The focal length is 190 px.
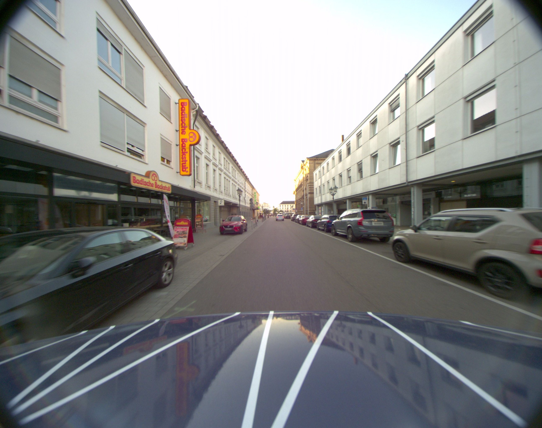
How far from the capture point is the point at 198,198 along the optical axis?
14.1 meters

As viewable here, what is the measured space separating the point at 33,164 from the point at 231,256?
5.81 m

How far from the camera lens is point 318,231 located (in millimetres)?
17167

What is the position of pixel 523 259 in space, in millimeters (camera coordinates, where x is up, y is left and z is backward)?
(-695, -4041, -3062)

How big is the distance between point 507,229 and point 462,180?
1171 centimetres

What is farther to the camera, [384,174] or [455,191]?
[384,174]

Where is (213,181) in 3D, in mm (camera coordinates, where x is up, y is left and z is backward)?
(4209, 7023, -22827)

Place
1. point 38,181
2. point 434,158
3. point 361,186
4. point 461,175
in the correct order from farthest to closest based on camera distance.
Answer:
point 361,186 → point 434,158 → point 461,175 → point 38,181

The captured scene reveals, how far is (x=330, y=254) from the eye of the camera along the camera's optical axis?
753 cm

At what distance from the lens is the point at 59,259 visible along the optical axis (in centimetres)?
321

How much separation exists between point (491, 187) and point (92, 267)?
62.5 ft

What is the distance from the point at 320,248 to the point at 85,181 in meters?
9.00

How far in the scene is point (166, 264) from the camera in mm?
4208

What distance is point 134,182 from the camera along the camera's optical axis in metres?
7.69

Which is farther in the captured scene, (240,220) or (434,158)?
(240,220)

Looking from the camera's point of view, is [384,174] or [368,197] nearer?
[384,174]

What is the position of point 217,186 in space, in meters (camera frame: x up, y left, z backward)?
(3.85, 7.00, -24.50)

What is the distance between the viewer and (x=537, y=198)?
7.54m

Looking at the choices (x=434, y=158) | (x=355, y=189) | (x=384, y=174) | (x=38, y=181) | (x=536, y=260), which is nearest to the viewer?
(x=536, y=260)

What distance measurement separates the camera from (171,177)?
13.6 m

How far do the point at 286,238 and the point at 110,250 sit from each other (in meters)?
10.1

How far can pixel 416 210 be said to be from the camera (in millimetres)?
13974

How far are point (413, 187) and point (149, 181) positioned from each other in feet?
55.8
